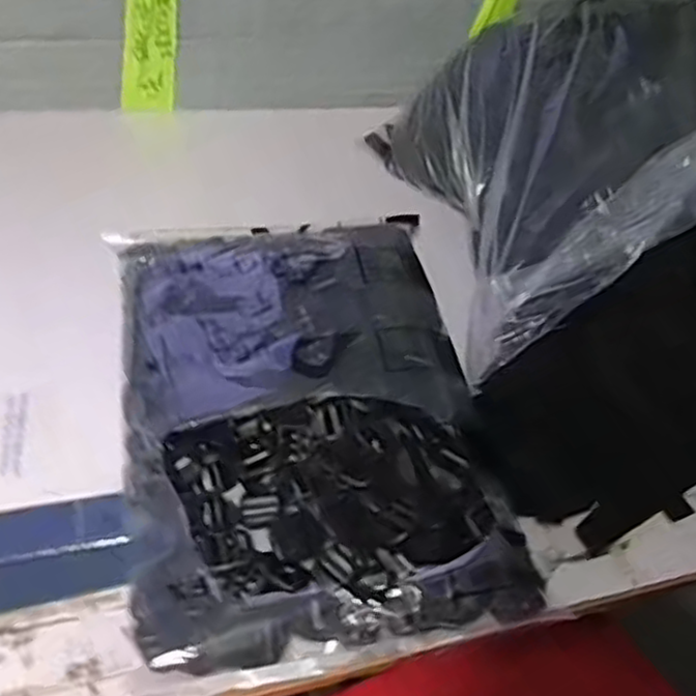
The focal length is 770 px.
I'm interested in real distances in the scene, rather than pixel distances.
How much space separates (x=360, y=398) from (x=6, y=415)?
10.91 inches

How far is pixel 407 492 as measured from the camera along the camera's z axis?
56.6cm

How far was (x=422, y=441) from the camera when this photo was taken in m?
0.587

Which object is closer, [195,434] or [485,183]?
[195,434]

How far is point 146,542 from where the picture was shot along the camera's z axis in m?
0.531

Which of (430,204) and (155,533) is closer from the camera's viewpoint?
(155,533)

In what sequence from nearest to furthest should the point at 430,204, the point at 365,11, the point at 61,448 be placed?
the point at 61,448
the point at 430,204
the point at 365,11

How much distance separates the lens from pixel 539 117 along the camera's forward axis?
2.221ft

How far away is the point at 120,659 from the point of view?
0.495m

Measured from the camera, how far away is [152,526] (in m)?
0.535

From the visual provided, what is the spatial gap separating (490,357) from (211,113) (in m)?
0.444

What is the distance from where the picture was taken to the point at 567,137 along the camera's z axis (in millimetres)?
662

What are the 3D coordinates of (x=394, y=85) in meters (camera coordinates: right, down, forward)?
(0.056, -0.317, 0.938)

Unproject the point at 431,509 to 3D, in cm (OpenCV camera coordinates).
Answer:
(6.1, 11.8, 55.5)

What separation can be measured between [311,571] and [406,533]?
0.238 ft

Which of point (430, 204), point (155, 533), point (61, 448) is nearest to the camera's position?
point (155, 533)

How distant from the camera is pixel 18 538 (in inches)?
21.47

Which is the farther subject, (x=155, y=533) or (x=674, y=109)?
(x=674, y=109)

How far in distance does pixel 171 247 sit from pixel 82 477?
0.690 ft

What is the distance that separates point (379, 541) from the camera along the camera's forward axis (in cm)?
54.7

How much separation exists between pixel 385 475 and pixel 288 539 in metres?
0.086

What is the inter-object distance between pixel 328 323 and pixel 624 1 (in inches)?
16.00

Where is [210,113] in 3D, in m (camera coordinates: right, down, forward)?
(-0.152, -0.259, 0.863)
